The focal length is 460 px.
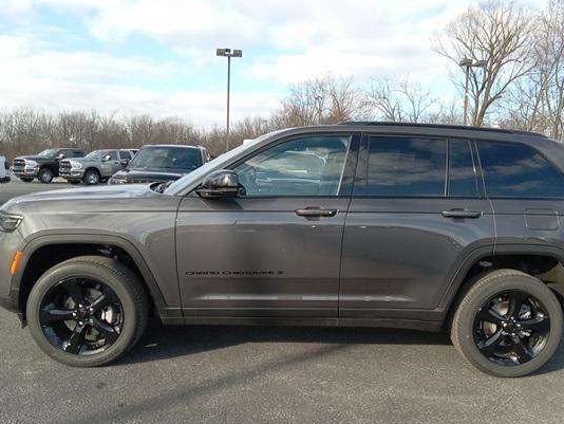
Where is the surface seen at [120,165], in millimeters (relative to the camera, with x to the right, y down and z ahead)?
(-8281, -2384, 24123)

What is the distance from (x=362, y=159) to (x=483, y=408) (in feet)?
6.28

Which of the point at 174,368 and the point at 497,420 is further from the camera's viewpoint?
the point at 174,368

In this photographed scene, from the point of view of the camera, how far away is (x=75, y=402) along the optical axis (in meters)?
3.00

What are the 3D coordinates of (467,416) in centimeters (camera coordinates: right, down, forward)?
(119, 131, 285)

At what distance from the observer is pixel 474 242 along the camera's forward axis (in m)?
3.28

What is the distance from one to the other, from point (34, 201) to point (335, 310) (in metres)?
2.42

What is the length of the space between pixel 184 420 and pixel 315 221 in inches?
60.9

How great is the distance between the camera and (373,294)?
11.1ft

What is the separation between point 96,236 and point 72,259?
0.30m

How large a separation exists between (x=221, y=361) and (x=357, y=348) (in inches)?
44.8

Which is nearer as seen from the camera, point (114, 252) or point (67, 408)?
point (67, 408)

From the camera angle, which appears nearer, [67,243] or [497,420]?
[497,420]

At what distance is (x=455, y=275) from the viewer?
10.9 ft

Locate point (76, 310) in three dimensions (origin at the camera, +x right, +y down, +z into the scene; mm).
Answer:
(-1535, 737, 3484)

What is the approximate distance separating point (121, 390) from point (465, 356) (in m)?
2.51

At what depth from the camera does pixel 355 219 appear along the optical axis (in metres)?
3.28

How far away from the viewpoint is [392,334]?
13.5 ft

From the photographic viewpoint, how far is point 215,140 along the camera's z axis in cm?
5686

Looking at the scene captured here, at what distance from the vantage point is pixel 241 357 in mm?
3619

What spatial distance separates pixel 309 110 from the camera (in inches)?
1488
